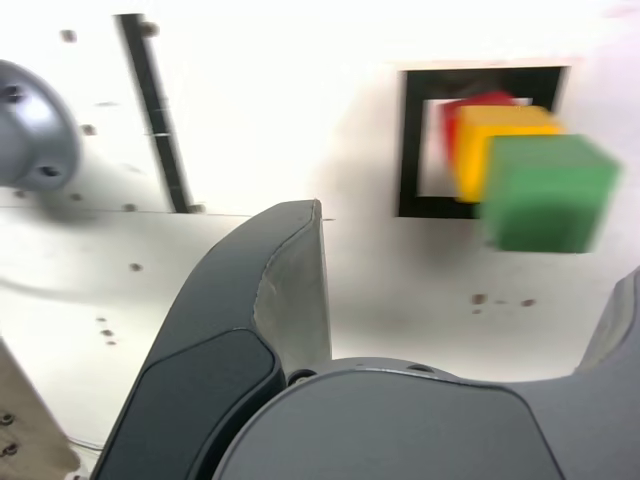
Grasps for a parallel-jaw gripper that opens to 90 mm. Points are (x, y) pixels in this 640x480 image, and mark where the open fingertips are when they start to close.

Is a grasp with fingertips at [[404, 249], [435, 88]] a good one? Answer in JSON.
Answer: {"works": false, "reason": "misses"}

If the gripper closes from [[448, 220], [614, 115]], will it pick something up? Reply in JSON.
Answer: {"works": true}

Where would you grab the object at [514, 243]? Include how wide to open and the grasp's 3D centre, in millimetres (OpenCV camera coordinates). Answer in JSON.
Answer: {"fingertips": [[516, 256], [538, 88]], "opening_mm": 84, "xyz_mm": [98, -27, 181]}

